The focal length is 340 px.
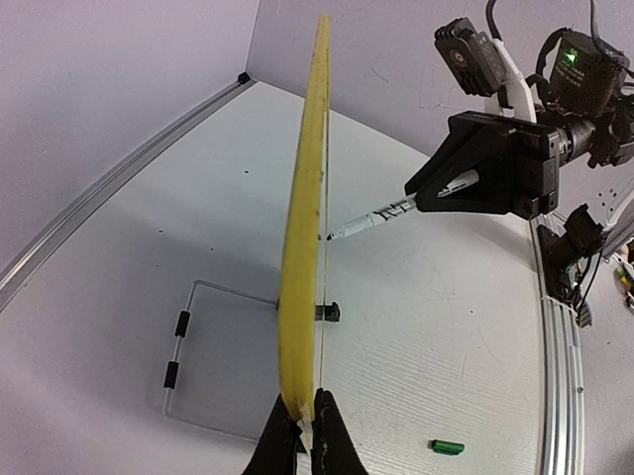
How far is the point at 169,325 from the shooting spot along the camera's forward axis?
0.330m

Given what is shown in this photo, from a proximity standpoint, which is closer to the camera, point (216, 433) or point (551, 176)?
point (551, 176)

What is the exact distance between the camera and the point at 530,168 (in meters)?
0.196

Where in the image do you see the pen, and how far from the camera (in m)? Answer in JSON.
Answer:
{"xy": [381, 212], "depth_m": 0.214}

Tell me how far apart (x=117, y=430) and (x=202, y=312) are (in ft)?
0.521

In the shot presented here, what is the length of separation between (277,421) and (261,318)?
29.8 centimetres

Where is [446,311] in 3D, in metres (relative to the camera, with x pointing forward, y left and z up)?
(0.438, -0.193, -0.112)

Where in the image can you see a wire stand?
(180, 323)

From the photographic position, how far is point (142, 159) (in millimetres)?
475

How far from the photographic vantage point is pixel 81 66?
1.026 ft

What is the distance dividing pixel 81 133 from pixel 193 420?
378 mm

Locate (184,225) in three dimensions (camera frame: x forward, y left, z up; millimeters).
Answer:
(416, 160, 8)

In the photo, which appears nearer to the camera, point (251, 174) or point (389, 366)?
point (389, 366)

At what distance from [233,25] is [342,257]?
0.511m

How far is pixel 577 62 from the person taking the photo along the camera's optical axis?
18.2 cm

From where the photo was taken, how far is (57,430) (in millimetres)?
221

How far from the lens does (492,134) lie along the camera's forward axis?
0.647 feet

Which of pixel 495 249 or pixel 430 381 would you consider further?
pixel 495 249

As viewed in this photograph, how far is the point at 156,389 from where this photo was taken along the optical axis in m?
0.283
